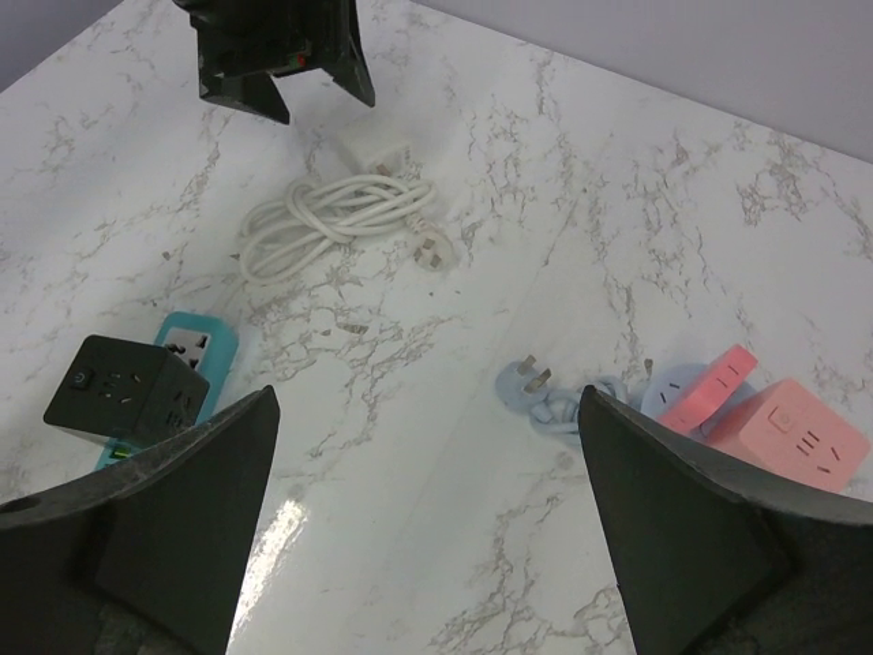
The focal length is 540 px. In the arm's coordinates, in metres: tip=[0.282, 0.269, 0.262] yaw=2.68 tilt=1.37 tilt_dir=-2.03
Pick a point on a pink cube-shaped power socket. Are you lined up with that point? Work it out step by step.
Pink cube-shaped power socket: pixel (783, 430)
Spot straight below the gripper: (430, 532)
Offset right in the picture ≈ 0.207 m
Offset up in the picture ≈ 0.042 m
Picture right, in the arm's axes = (cos(yaw), sin(yaw)) = (cos(2.68), sin(2.68)) = (-0.895, 0.445)
Picture up, in the arm's axes = (-sin(yaw), cos(yaw)) = (-0.445, -0.895)
Move = offset right × picture right + offset up × picture up = 0.207 × (-0.895, 0.445) + 0.042 × (-0.445, -0.895) = (-0.204, 0.055) m
New position = tip + move = (0.282, 0.269) + (-0.204, 0.055) = (0.078, 0.324) m
Distance to move = √((-0.204)² + 0.055²) = 0.211 m
Lined up (within 0.02 m)? 0.211 ≥ 0.02, so no
